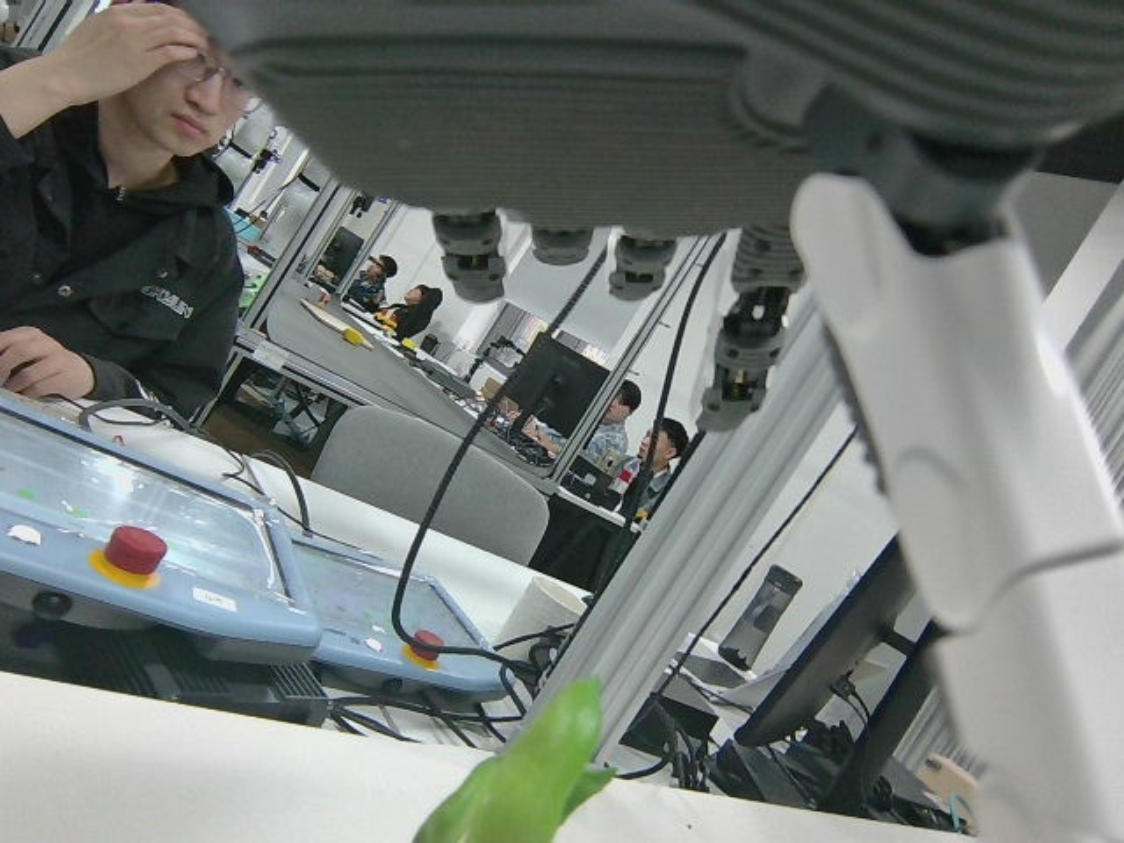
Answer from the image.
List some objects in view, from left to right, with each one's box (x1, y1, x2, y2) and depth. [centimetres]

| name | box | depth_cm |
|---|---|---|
| gray chair | [313, 406, 548, 564] | 127.3 |
| green pepper | [414, 678, 615, 843] | 20.7 |
| black computer monitor | [734, 537, 913, 746] | 85.1 |

